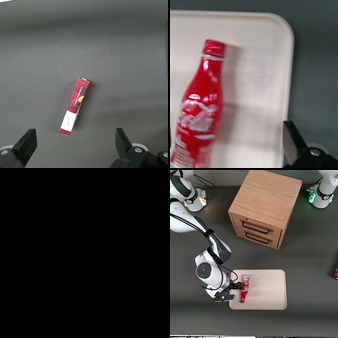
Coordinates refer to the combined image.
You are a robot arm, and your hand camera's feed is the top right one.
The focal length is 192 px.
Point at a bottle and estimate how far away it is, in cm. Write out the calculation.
Position in the image: (199, 111)
Opposite edges: (181, 107), (221, 115)
Apparent span = sqrt((221 - 181)**2 + (115 - 107)**2) = 41 px
Actual span ~ 5.0 cm
Depth = focal length * actual span / apparent span = 192 * 5.0 / 41 = 23.4 cm
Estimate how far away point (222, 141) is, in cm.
26.6
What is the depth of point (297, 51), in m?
0.25
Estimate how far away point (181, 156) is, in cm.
22.0
